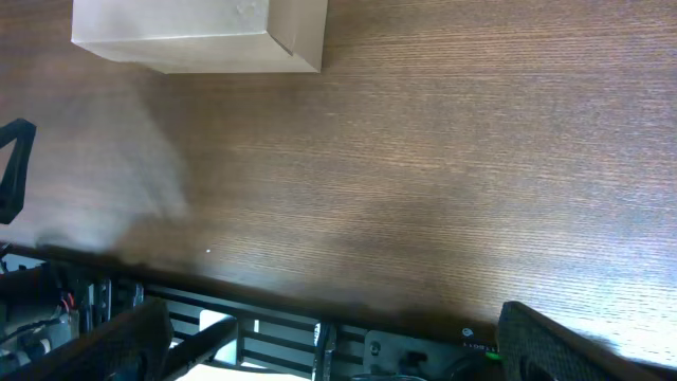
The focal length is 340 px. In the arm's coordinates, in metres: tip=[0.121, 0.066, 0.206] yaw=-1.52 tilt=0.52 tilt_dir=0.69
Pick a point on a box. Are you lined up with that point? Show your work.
Box: pixel (182, 36)
Going straight down, the gripper lands at: (416, 225)
Gap right in the picture ~ -0.164 m
Gap up in the picture ~ 0.146 m
Picture right, in the arm's axes = (cos(yaw), sin(yaw)) = (cos(-1.52), sin(-1.52)) = (0.051, -0.999)
Picture up, in the arm's axes = (-sin(yaw), cos(yaw)) = (0.999, 0.051)
Move = gap right * picture right + gap up * picture up = -0.164 * (0.051, -0.999) + 0.146 * (0.999, 0.051) = (0.137, 0.171) m
Goal = tip + move = (0.121, 0.066) + (0.137, 0.171) = (0.258, 0.237) m
Length of the move = sqrt(0.137**2 + 0.171**2) = 0.219 m
Lined up (within 0.02 m)? 0.219 >= 0.02, so no
